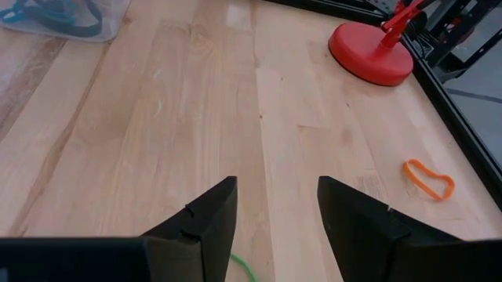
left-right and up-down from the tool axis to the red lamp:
right 176 mm; up 55 mm
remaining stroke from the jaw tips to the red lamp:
347 mm
